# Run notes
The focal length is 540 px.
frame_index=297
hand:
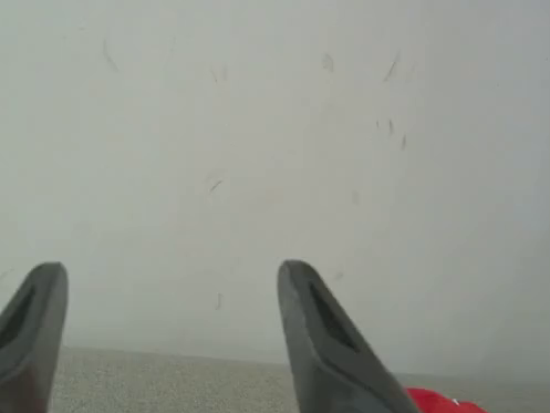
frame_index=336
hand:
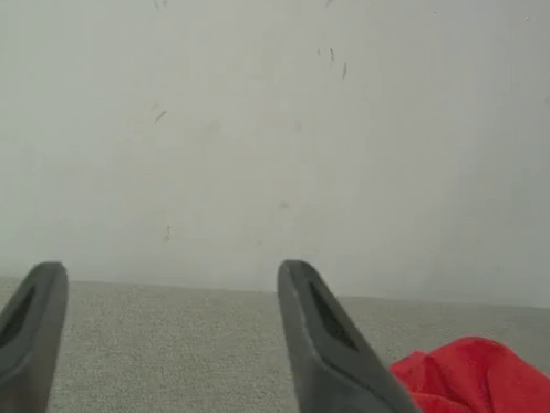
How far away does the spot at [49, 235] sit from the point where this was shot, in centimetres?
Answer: Approximately 54.4 cm
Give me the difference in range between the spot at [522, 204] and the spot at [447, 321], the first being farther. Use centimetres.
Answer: Approximately 19.6 cm
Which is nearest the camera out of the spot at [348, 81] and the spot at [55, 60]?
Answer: The spot at [55, 60]
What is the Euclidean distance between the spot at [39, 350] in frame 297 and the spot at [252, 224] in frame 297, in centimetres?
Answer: Approximately 48.2 cm
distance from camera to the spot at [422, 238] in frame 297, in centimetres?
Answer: Approximately 61.5 cm
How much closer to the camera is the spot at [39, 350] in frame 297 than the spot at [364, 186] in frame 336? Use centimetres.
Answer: 55.9 cm
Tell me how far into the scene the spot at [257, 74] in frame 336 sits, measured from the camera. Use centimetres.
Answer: Approximately 54.1 cm
